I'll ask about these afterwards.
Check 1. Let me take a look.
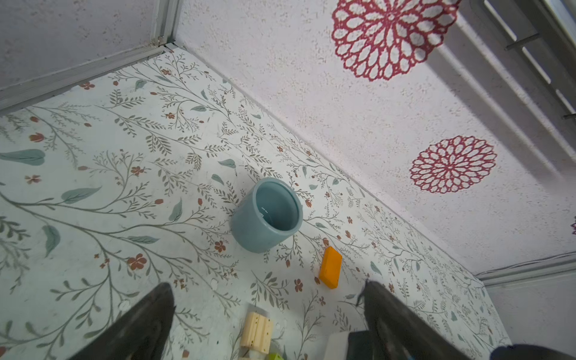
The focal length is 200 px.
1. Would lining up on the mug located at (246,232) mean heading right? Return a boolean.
false
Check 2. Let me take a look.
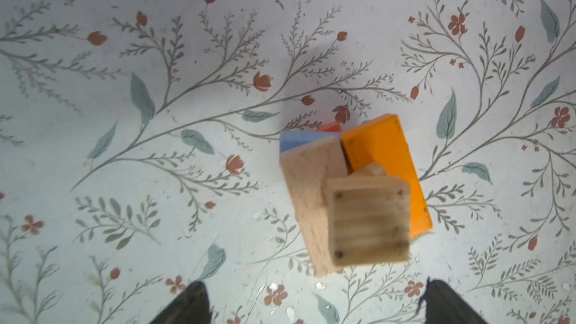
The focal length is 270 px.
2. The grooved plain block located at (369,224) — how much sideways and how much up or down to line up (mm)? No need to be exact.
right: 19 millimeters; up: 17 millimeters
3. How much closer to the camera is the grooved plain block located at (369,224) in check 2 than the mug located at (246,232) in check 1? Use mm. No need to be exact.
150 millimeters
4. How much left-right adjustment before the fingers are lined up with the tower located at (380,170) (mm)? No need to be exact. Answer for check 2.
right: 26 millimeters
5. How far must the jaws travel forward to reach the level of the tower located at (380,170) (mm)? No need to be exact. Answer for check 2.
approx. 37 millimeters
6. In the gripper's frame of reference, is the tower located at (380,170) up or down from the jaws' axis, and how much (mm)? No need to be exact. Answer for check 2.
up: 25 millimeters
